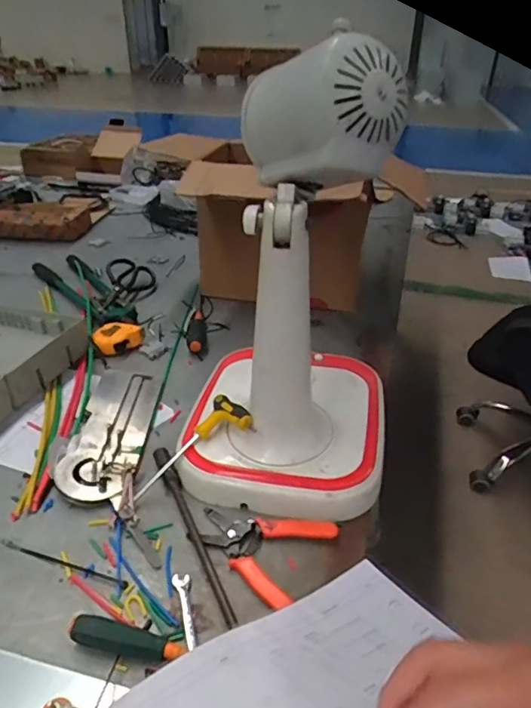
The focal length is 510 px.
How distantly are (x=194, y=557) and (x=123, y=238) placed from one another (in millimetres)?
1027

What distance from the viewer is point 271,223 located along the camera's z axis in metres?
0.484

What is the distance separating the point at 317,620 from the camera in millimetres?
453

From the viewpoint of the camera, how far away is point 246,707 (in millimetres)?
355

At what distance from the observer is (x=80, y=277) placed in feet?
3.560

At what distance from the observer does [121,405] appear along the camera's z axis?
706mm

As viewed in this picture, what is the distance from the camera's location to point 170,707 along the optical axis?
13.88 inches

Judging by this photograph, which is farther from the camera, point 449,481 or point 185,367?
point 449,481

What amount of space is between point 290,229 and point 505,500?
1165mm

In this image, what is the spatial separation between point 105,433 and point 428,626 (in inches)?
17.10

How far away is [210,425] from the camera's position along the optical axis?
1.949 feet

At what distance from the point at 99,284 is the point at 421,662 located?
963mm

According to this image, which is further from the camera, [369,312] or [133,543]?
[369,312]

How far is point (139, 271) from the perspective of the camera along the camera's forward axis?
108.0 cm

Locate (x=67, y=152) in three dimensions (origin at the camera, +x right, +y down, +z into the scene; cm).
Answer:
(-70.5, -71.8, 180.1)

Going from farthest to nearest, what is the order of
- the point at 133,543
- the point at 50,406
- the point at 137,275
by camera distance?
the point at 137,275
the point at 50,406
the point at 133,543

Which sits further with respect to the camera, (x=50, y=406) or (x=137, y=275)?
(x=137, y=275)

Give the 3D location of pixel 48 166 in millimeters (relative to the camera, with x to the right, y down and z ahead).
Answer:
(-797, -688, 1859)

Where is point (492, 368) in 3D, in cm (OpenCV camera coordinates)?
(55.7, 3.6, 124.4)

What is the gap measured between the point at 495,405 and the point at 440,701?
1409 mm

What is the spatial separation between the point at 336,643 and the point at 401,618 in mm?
70

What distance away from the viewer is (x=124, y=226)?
56.68 inches

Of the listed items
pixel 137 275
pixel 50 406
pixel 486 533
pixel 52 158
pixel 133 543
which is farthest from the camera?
pixel 52 158
